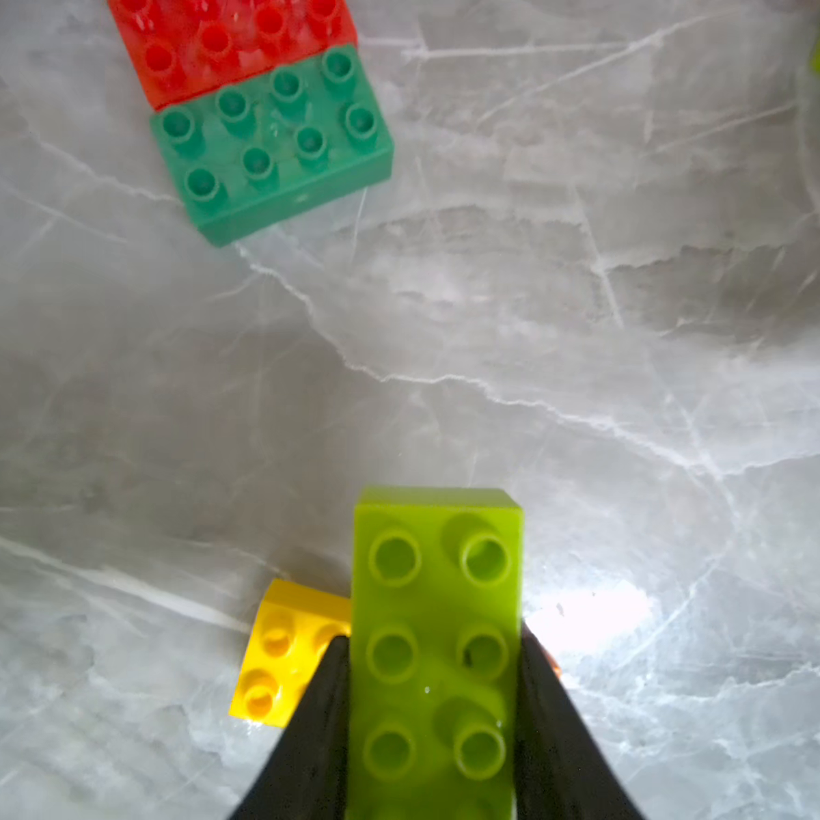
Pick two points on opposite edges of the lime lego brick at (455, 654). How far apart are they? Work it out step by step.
True span ~ 3.0 cm
Opposite edges: (351, 652), (518, 656)
Span in the image = sqrt((518 - 351)**2 + (656 - 652)**2) = 167 px
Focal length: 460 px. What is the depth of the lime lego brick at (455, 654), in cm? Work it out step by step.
Distance from the camera = focal length * true span / span in the image = 460 * 3.0 / 167 = 8.3 cm
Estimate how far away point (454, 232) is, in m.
0.16
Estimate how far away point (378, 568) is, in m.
0.08
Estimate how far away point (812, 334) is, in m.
0.18
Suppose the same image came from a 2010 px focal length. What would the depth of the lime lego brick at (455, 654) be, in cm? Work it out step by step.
Distance from the camera = focal length * true span / span in the image = 2010 * 3.0 / 167 = 36.1 cm
